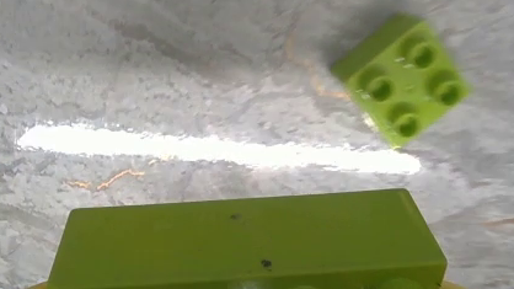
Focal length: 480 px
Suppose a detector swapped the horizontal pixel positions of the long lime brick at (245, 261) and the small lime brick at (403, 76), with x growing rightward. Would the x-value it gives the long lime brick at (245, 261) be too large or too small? Too large.
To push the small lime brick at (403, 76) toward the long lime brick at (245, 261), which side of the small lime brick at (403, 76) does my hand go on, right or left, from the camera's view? Right.
